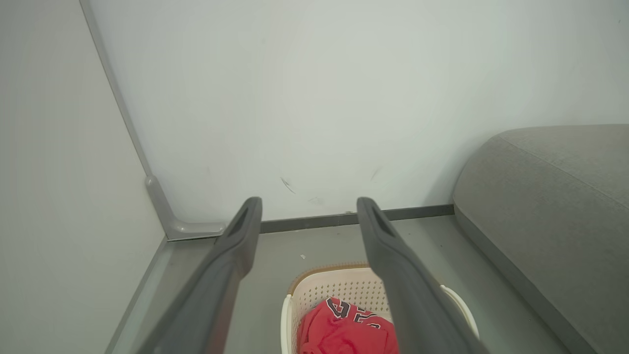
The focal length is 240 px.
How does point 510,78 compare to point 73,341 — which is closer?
point 73,341

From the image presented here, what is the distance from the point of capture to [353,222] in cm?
78.6

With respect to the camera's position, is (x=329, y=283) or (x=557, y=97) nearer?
(x=329, y=283)

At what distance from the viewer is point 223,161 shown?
61.5 centimetres

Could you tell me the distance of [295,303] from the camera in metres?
0.428

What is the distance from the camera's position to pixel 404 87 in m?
0.571

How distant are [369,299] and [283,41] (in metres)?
0.569

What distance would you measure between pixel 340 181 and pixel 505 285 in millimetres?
500

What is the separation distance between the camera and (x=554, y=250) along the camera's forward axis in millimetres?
426

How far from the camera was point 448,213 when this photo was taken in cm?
82.6

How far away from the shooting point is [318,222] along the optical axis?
0.770 m

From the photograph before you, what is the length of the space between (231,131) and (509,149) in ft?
2.132

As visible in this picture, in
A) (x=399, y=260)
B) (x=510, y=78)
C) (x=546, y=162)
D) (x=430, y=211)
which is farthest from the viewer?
(x=430, y=211)

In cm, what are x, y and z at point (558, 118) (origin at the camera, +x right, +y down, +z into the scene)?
(71.0, -15.1, 66.2)

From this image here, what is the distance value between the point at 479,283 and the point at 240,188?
0.675 meters

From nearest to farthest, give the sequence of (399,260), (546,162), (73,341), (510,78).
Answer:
(399,260), (73,341), (546,162), (510,78)

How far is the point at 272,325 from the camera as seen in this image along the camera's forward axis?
0.517 meters

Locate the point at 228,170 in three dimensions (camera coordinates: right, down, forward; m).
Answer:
(-0.224, 0.001, 0.632)

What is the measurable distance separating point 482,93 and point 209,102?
66.7 centimetres

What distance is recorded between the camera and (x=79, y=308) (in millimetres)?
358

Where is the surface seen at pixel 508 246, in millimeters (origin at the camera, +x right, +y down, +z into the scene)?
(440, 172, 528)

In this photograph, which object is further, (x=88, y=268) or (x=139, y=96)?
(x=139, y=96)

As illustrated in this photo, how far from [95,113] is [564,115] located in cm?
114.9
